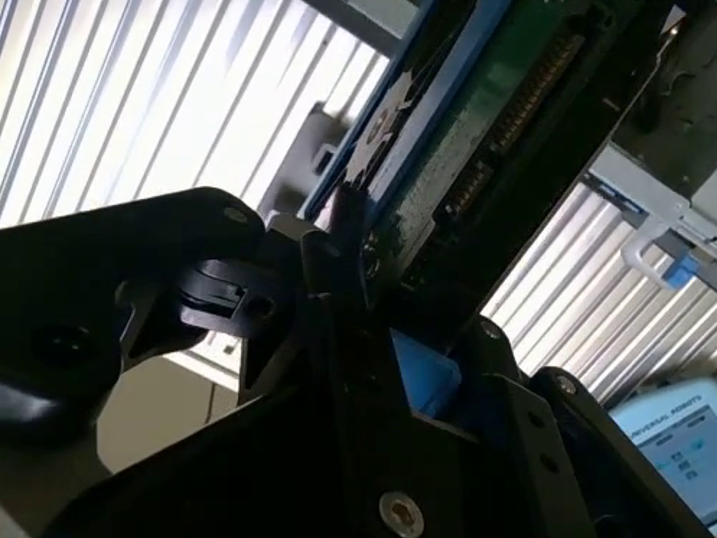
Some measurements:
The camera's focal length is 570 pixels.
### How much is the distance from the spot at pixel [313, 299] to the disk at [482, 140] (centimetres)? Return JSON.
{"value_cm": 4.6}

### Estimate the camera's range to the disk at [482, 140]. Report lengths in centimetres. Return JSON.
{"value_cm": 11.3}

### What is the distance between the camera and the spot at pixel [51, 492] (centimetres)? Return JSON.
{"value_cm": 6.4}

